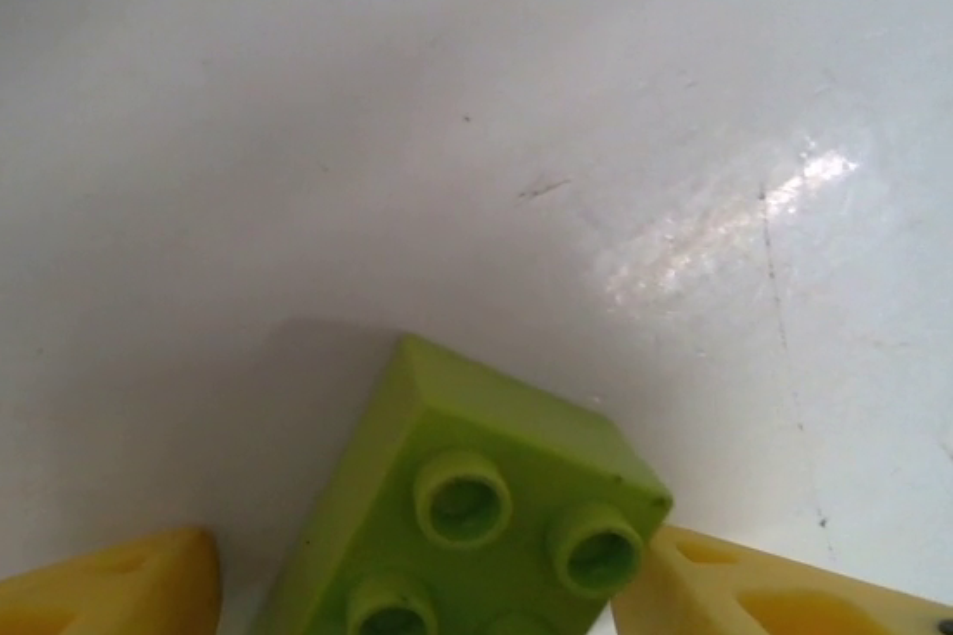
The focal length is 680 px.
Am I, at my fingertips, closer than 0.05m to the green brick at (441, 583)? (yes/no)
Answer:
yes
